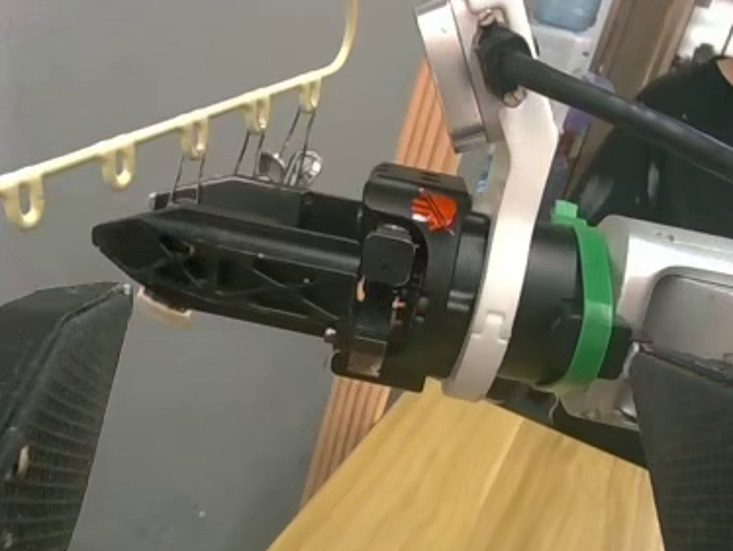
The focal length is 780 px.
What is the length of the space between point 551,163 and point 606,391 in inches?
2.65

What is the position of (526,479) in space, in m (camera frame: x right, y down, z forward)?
(0.119, 0.153, 0.575)

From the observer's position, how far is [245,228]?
7.88 inches

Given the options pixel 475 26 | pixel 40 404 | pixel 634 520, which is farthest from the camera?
pixel 634 520

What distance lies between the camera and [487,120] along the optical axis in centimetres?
19.6

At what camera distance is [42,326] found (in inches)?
3.05

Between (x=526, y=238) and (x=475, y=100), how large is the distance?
0.038m

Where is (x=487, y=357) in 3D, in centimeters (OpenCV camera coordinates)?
(3.2, 2.3, 20.9)

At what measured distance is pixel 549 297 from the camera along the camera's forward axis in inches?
8.25

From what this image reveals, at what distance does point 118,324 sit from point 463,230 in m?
0.125

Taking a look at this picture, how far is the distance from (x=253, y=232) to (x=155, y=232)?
0.025m

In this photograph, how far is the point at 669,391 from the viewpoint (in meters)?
0.100

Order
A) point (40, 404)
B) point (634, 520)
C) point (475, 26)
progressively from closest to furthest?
1. point (40, 404)
2. point (475, 26)
3. point (634, 520)

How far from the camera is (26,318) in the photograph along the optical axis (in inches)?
3.11

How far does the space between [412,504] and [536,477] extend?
0.108 m

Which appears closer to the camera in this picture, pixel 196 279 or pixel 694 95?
pixel 196 279

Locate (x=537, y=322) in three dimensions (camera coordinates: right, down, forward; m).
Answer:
(0.046, 0.013, 0.210)

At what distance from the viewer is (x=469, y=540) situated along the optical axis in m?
0.502

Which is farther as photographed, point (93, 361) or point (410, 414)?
point (410, 414)

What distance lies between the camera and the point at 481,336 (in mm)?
206

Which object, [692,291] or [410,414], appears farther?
[410,414]

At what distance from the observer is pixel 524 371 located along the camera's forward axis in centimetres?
21.6

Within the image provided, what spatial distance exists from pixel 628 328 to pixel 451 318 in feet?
0.167
